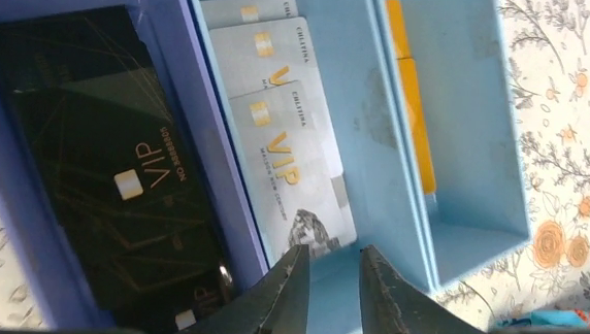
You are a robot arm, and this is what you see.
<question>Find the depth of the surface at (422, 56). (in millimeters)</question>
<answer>271 millimeters</answer>
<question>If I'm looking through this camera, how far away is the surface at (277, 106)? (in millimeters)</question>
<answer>230 millimeters</answer>
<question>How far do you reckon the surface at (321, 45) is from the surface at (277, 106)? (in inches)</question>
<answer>1.5 inches</answer>
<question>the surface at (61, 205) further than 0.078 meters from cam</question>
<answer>Yes</answer>
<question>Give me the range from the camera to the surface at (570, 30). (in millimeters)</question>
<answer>347 millimeters</answer>
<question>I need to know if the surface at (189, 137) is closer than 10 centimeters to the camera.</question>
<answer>No</answer>
